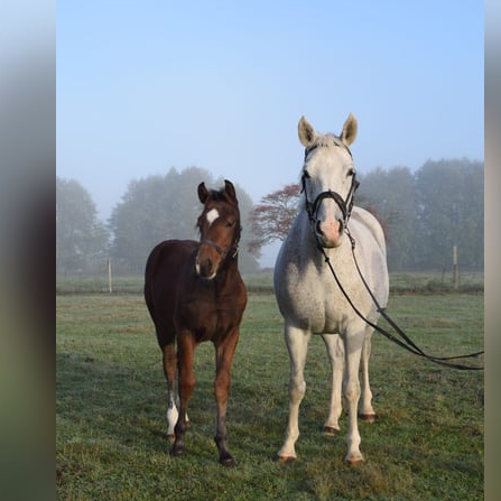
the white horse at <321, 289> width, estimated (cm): 64
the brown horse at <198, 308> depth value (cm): 434
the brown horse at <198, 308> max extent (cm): 155
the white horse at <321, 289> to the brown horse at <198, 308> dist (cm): 70
